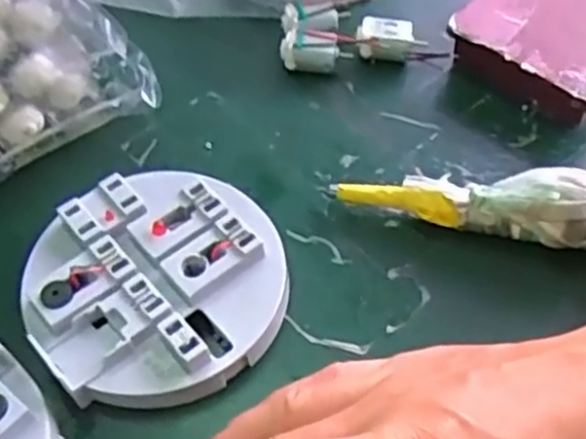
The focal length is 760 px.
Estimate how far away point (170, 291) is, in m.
0.298
